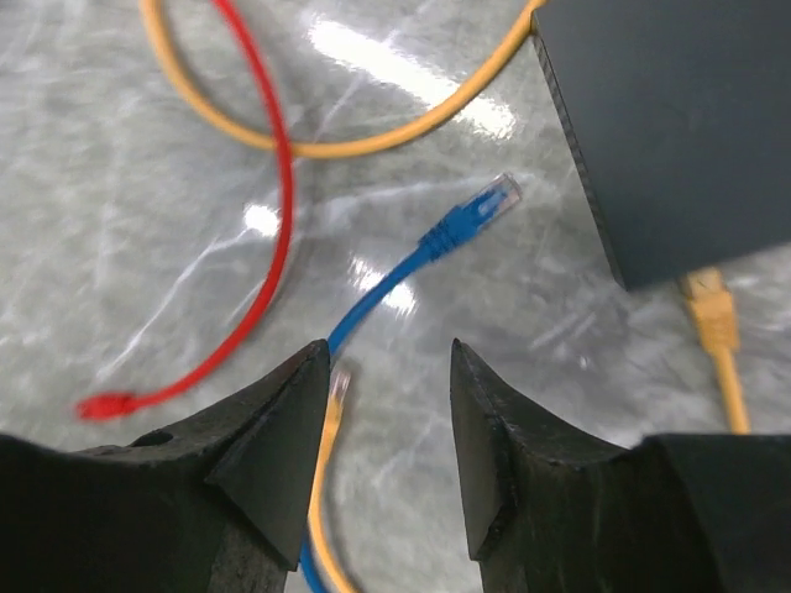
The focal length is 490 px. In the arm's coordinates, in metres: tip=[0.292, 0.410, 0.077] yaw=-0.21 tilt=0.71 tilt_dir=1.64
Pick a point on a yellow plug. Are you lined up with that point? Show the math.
Yellow plug: pixel (710, 302)
Spot straight below the gripper: (428, 308)
Gap right in the picture ≈ 0.103 m
Gap up in the picture ≈ 0.011 m
Picture right, in the arm's axes = (cos(yaw), sin(yaw)) = (cos(-0.21), sin(-0.21)) = (0.978, -0.208)
Picture up, in the arm's axes = (-sin(yaw), cos(yaw)) = (0.208, 0.978)
Move = gap right × picture right + gap up × picture up = 0.103 × (0.978, -0.208) + 0.011 × (0.208, 0.978) = (0.103, -0.011) m
Target = tip + move = (0.292, 0.410) + (0.103, -0.011) = (0.395, 0.399) m
Distance to move = √(0.103² + (-0.011)²) = 0.104 m
Lined up (within 0.02 m)? 0.104 ≥ 0.02, so no
